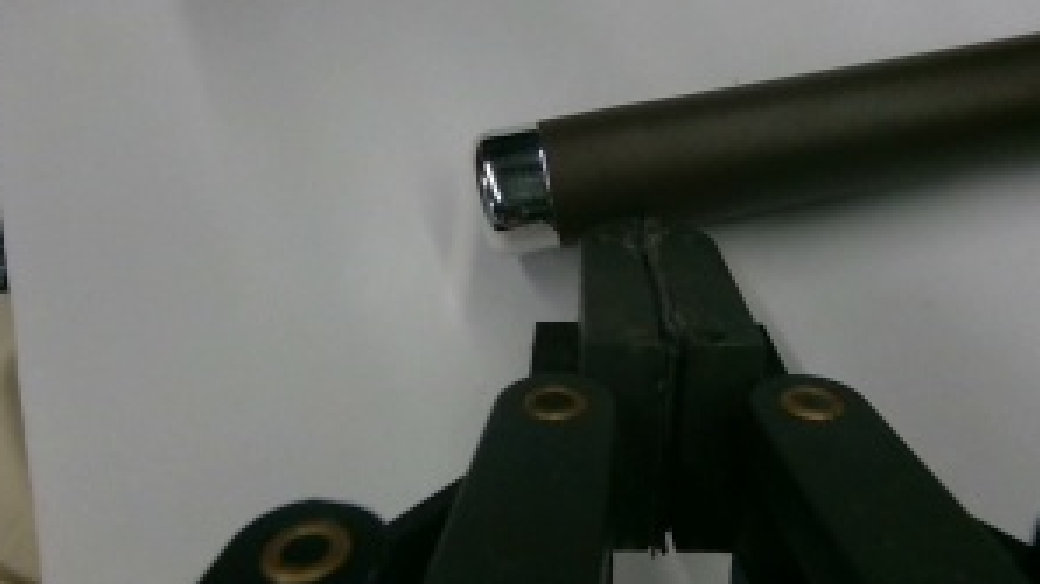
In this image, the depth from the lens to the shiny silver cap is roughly 0.10 meters.
